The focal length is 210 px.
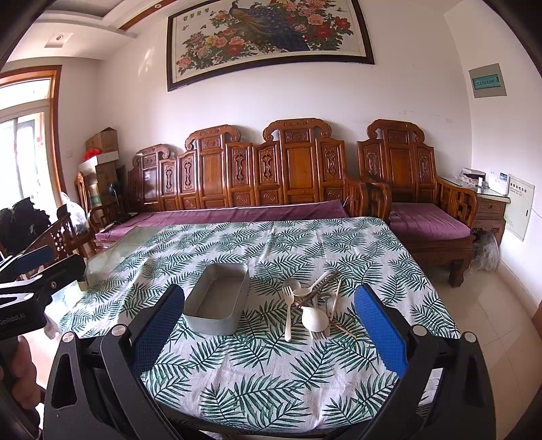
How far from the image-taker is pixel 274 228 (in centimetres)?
88.3

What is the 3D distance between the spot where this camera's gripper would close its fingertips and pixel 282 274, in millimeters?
469

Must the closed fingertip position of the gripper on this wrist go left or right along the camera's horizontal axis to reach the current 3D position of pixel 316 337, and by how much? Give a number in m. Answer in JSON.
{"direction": "right", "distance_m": 0.092}

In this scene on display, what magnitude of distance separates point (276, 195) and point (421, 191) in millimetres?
1178

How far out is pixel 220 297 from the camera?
20.23 inches

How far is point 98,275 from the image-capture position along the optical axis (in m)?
0.62

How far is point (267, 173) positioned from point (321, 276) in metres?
1.17

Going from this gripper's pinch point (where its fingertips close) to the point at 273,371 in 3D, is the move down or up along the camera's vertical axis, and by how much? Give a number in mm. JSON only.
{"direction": "down", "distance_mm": 219}

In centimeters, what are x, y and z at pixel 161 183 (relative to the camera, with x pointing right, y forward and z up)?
(-102.6, 175.9, 42.3)

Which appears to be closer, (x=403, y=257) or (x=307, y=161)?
(x=403, y=257)

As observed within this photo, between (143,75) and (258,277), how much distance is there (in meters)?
2.31

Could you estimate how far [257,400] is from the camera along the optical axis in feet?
0.84

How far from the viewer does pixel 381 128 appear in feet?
4.27

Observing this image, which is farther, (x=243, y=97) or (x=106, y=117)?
(x=106, y=117)

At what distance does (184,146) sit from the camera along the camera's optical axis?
1.68 meters

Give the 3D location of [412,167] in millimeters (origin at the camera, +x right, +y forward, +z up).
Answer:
(1119, 1307, 477)

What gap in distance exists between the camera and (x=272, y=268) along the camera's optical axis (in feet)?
2.03

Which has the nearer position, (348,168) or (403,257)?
(403,257)

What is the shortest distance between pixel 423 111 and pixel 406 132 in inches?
12.06

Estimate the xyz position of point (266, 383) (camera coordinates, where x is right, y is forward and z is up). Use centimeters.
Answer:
(-0.5, 28.6, -26.6)

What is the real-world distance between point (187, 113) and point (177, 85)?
32.0 cm

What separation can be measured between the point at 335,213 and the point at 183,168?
1334 millimetres

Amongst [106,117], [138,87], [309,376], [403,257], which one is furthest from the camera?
[106,117]

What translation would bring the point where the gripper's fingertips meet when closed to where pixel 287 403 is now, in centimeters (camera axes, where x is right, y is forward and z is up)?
(2.8, 11.6, -24.4)

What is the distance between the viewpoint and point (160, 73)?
4.631 feet

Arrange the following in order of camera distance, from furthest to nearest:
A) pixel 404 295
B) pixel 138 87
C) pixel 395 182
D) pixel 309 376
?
pixel 138 87 > pixel 395 182 > pixel 404 295 > pixel 309 376

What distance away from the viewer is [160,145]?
66.10 inches
